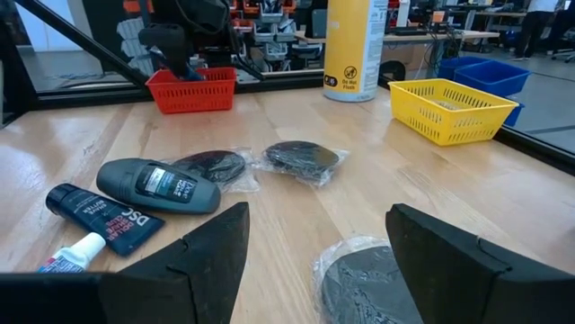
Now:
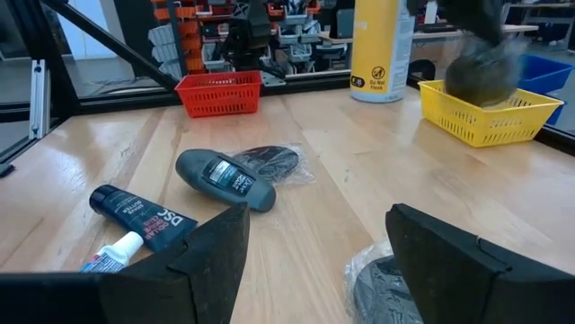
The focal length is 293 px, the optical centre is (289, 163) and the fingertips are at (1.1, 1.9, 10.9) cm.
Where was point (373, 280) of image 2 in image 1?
[340, 275]
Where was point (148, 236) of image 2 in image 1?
[111, 237]
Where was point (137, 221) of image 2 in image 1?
[99, 222]
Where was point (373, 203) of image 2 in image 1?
[342, 200]
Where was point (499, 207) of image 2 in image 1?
[460, 203]
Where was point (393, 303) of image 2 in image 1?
[360, 298]
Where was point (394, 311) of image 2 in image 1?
[360, 305]
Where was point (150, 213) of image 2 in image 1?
[113, 213]
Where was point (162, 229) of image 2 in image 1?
[126, 230]
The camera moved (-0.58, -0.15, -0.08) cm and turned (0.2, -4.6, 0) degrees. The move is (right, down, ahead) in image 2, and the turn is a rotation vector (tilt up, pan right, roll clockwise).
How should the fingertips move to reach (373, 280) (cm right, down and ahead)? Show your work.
Same point in image 1: (340, 275)
Lens distortion: small
Corrected for the turn = (340, 275) rotated by (-0.2, 4.6, 0) degrees = (365, 278)
Disparity in x = 365 − 373 = -8 px, too small to triangulate
Estimated depth ≈ 20.7 cm
Right of the camera = (x − centre x) × depth / focal length = (373 − 289) × 20.7 / 293 = 5.9 cm
Down from the camera = (y − centre y) × depth / focal length = (280 − 163) × 20.7 / 293 = 8.3 cm
Offset = (right, down, depth) − fingertips = (5.9, 8.3, 20.7) − (1.1, 1.9, 10.9) = (4.8, 6.4, 9.8) cm
Would closing now pinch that exact spot? no
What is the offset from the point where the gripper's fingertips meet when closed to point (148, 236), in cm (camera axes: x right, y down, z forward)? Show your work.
Same point in image 1: (111, 237)
Lens distortion: small
Corrected for the turn = (111, 237) rotated by (-0.2, 4.6, 0) degrees = (142, 235)
Disparity in x = 142 − 148 = -6 px, too small to triangulate
Estimated depth ≈ 24.8 cm
Right of the camera = (x − centre x) × depth / focal length = (148 − 289) × 24.8 / 293 = -11.9 cm
Down from the camera = (y − centre y) × depth / focal length = (236 − 163) × 24.8 / 293 = 6.2 cm
Offset = (right, down, depth) − fingertips = (-11.9, 6.2, 24.8) − (1.1, 1.9, 10.9) = (-13.0, 4.3, 13.9) cm
Would closing now pinch that exact spot? no
